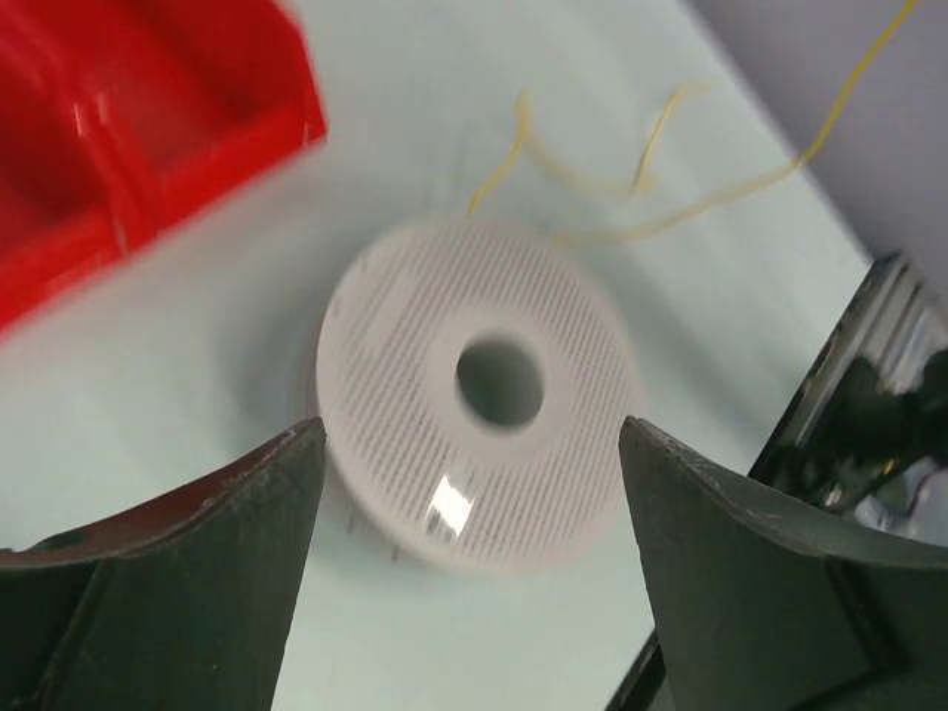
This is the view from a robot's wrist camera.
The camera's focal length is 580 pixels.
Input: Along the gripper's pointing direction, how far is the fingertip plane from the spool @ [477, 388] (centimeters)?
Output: 12.7 cm
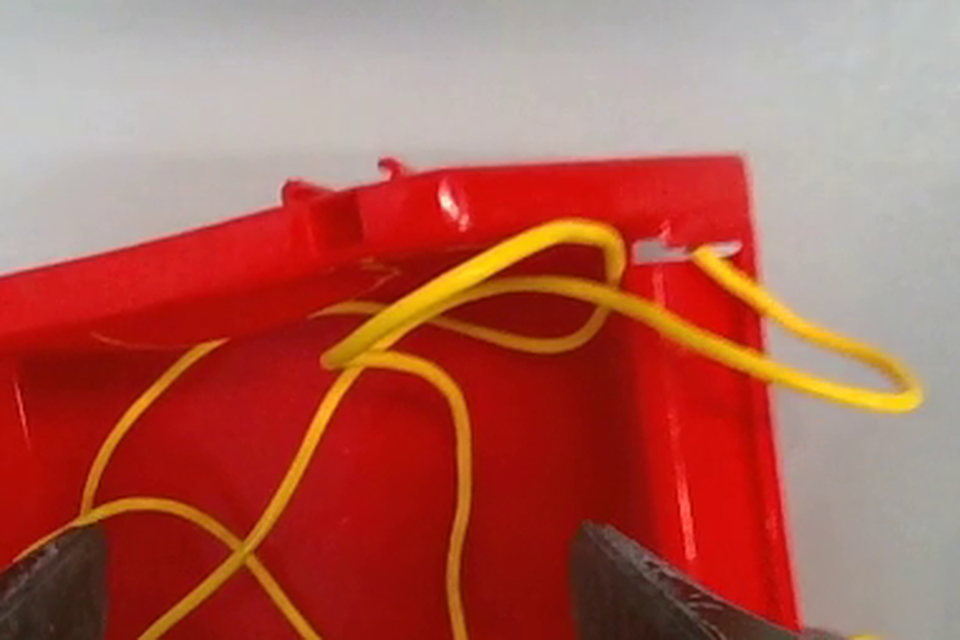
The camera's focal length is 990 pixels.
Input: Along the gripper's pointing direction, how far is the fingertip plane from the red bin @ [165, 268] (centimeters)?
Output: 2.8 cm
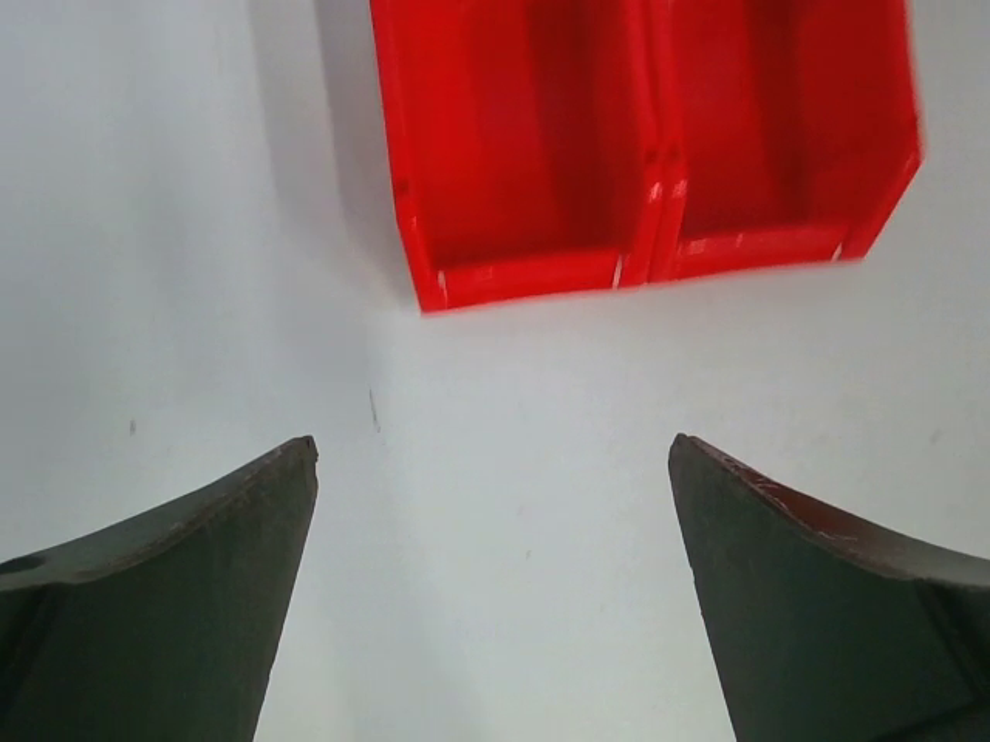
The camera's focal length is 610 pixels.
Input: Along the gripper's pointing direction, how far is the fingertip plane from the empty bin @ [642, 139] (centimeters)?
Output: 17.7 cm
